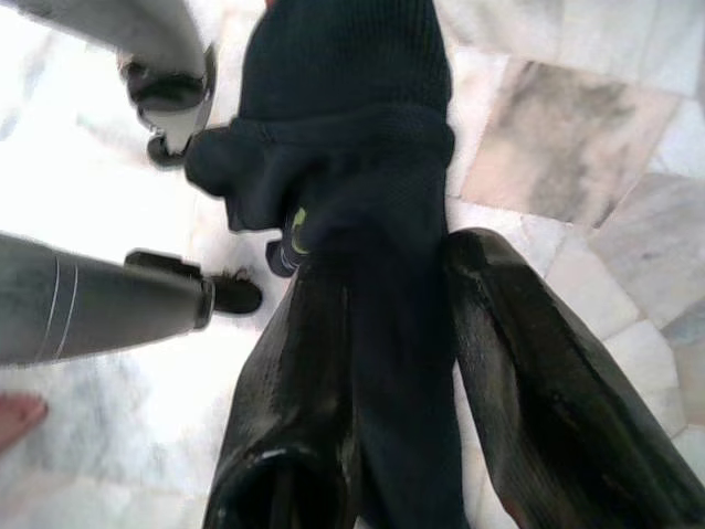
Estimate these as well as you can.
(1) Please determine whether pixel <472, 41> is closer to the camera than pixel <480, 274>.
Solution: No.
(2) Please determine whether pixel <389, 60> is closer to the camera than pixel <241, 381>.
Solution: No.
(3) Please determine whether pixel <343, 61> is closer to the camera than pixel <67, 275>.
Solution: Yes.
(4) How far away does pixel <80, 92> sit from the point where this was shot?
Solution: 820 millimetres or so.
(5) What is the Euclidean distance between pixel <480, 274> and pixel <389, 60>?
Solution: Around 51 millimetres, point to point.
